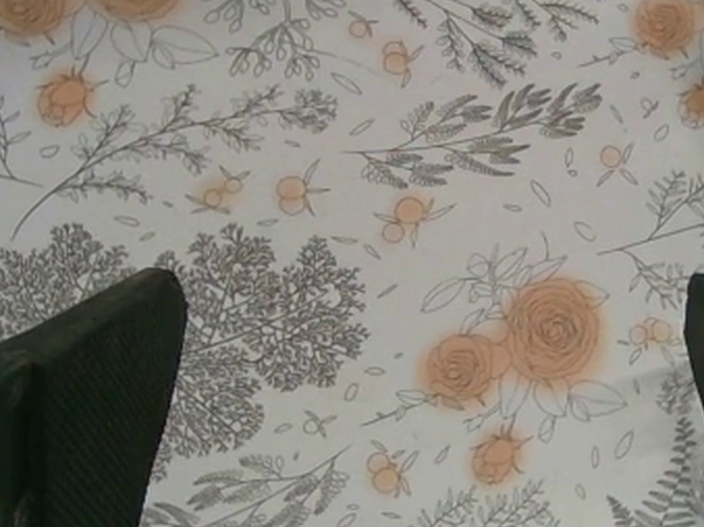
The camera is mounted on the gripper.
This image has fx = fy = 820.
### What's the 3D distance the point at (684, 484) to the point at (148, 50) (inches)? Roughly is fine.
about 11 in

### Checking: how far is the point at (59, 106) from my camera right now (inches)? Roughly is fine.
about 12 in

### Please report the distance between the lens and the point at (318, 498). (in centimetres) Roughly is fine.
about 33 cm

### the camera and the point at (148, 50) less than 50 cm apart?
yes

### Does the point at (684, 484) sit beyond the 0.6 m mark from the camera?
no

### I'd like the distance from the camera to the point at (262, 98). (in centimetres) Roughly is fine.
about 32 cm

